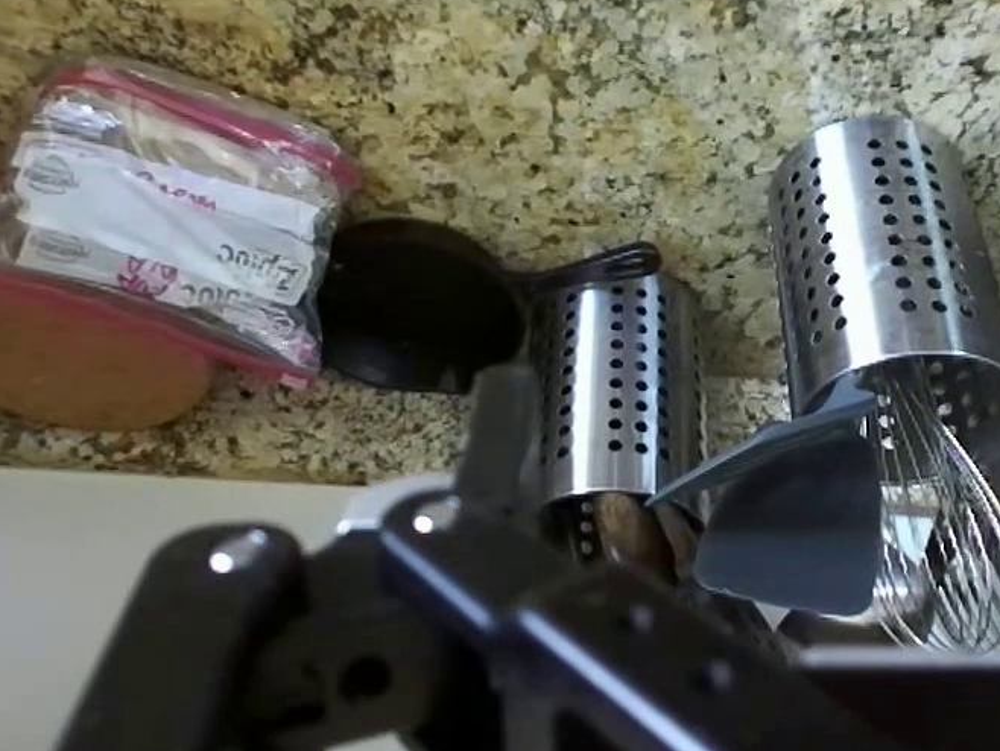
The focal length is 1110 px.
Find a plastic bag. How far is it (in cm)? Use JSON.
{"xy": [166, 201], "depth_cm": 60.7}
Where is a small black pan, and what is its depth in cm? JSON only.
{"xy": [423, 304], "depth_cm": 74.1}
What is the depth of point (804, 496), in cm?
52.2
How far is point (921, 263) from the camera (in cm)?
57.4
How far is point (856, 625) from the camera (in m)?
0.605
